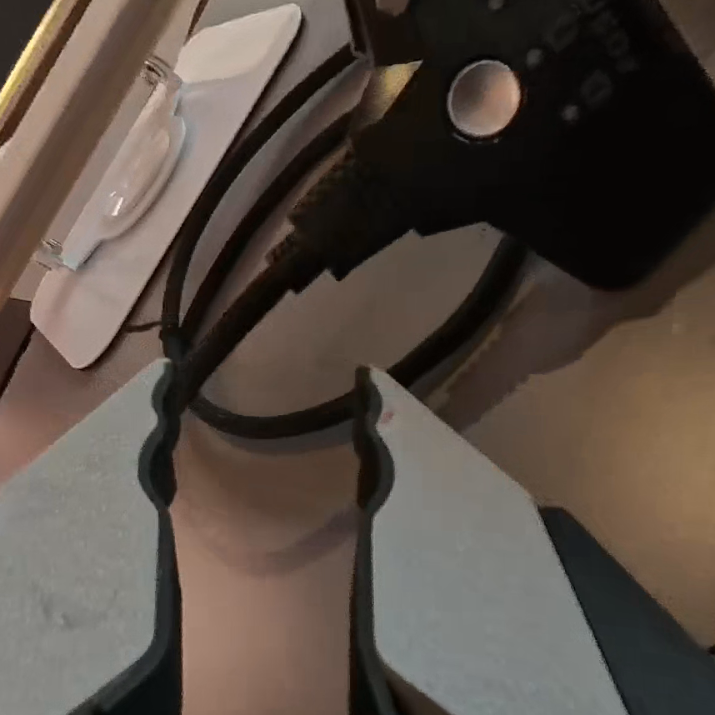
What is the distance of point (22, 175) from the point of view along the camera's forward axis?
243 mm

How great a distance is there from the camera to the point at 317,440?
8.13 inches

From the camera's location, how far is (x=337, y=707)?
155 mm

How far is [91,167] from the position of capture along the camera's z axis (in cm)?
52.0

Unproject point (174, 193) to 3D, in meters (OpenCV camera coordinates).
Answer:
(-0.104, -0.086, 0.369)

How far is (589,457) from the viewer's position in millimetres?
150

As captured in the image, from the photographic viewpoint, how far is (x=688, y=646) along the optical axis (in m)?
0.076

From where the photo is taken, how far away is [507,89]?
14.5 centimetres

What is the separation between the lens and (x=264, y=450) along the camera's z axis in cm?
22.0

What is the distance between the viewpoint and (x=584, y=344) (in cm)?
16.5

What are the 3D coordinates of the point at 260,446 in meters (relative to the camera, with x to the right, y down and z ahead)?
(-0.035, 0.032, 0.223)

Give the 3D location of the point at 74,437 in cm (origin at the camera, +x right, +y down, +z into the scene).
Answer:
(-4.6, 1.4, 10.1)
